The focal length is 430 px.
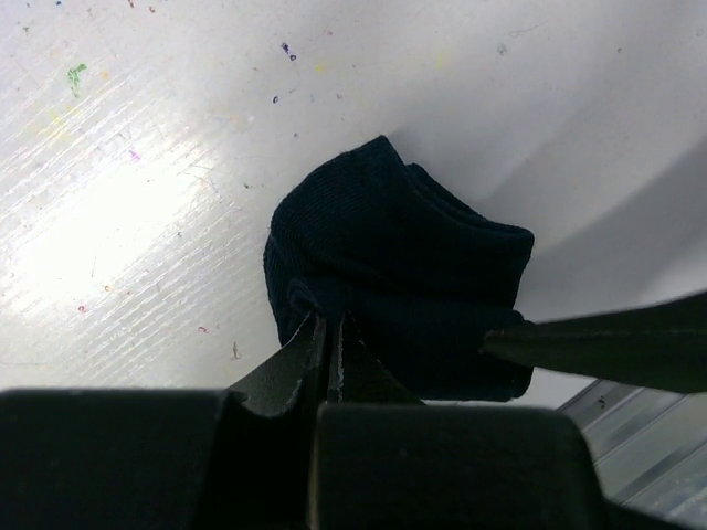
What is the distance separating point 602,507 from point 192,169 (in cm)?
15.0

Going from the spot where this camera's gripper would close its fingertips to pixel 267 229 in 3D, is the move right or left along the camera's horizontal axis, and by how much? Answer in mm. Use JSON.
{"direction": "left", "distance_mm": 25}

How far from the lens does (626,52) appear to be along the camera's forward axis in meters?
0.158

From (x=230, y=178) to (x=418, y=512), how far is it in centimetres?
14.1

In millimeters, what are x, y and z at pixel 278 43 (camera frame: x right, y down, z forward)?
(-25, -76, 145)

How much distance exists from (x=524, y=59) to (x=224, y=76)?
106 mm

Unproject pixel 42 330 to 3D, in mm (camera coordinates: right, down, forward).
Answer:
(-113, 23, 157)

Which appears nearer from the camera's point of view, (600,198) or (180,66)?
(180,66)

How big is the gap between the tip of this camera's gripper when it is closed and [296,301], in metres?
0.016

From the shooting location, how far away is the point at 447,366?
15.5cm

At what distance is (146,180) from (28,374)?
0.284 feet

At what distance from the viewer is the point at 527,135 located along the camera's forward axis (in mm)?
161

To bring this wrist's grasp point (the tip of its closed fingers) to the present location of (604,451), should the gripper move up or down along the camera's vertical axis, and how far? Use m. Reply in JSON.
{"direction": "down", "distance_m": 0.067}

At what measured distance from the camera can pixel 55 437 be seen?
0.032 metres

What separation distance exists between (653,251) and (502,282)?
0.070 m

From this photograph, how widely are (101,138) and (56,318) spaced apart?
6.7 centimetres

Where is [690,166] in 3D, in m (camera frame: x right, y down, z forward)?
(0.136, -0.041, 0.171)

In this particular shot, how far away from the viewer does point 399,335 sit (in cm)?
15.2

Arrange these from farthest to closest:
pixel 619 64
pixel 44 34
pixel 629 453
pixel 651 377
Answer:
pixel 629 453 → pixel 619 64 → pixel 44 34 → pixel 651 377

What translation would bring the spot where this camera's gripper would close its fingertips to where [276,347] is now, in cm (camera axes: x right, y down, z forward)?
(-2.3, 1.3, 2.0)

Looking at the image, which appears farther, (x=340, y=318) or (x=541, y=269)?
(x=541, y=269)

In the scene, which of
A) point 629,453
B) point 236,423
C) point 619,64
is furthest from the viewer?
point 629,453

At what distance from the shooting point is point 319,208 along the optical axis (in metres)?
0.150

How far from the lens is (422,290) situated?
0.163m

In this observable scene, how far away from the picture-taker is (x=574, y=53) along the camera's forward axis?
0.512 feet

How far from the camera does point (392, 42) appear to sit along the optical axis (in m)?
0.149

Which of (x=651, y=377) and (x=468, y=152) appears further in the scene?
(x=468, y=152)
